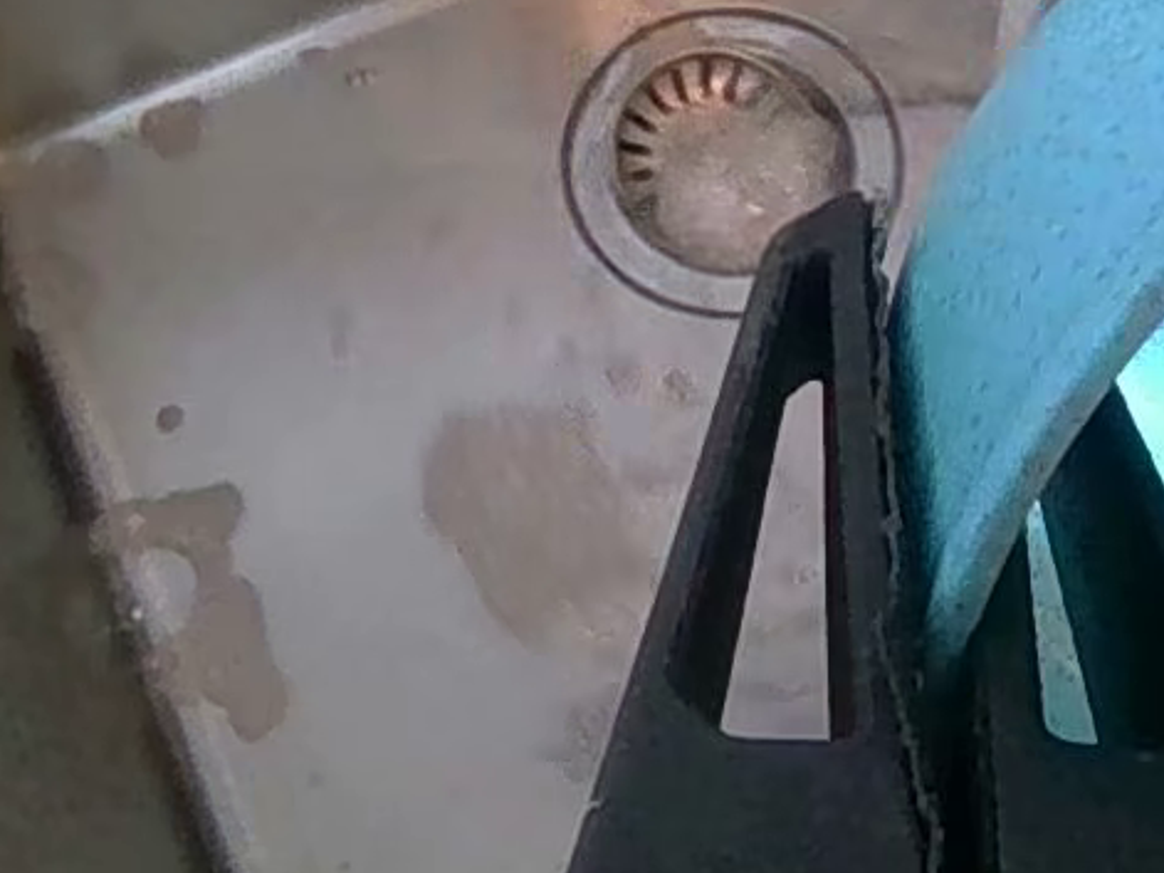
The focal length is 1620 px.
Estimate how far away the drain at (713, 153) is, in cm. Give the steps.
Actual span ≈ 11.6 cm
Edges: (586, 242), (854, 56)
Span in the image = √((854 - 586)² + (242 - 56)²) = 326 px
Depth = focal length × actual span / span in the image = 1620 × 11.6 / 326 = 57.6 cm
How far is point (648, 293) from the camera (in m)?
0.54
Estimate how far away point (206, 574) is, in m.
0.50
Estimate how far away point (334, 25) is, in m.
0.56
